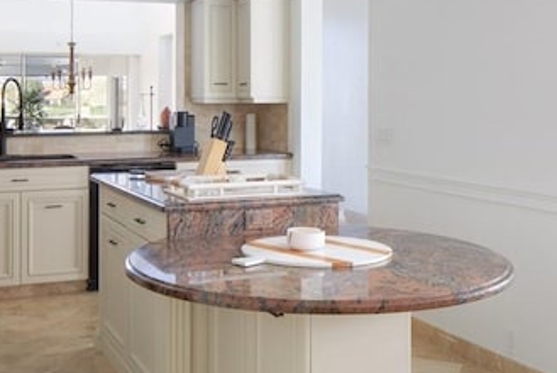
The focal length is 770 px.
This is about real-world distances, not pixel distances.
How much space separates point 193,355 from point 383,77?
2.17 m

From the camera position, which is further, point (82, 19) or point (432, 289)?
point (82, 19)

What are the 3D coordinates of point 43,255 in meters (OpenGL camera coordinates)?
(-1.51, -0.44, -4.93)

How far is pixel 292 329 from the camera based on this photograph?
2.28 metres

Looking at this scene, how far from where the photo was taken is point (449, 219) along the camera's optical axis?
3.96 metres

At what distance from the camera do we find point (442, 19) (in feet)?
12.9

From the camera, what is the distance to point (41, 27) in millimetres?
10448

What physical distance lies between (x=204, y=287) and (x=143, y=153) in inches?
154

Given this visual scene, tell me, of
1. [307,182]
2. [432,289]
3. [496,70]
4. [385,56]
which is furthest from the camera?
[307,182]

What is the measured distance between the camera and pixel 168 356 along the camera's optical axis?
2882 millimetres

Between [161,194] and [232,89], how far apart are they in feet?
9.11

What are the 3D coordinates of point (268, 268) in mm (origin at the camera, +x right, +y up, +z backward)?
(-30, -224, -2159)

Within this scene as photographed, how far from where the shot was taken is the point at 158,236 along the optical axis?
2.89 metres

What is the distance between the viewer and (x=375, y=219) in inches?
180

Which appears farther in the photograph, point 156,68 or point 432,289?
point 156,68

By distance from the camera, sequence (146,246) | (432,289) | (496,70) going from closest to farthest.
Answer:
(432,289), (146,246), (496,70)

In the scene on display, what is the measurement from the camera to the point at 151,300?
9.99 feet

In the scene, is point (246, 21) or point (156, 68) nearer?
point (246, 21)

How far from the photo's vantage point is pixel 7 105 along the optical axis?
34.3 ft

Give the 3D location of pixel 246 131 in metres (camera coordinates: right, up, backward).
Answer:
(-0.25, 0.43, -6.01)

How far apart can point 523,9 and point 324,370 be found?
1973mm

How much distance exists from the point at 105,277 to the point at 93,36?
7496 millimetres

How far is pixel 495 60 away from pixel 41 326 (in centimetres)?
280
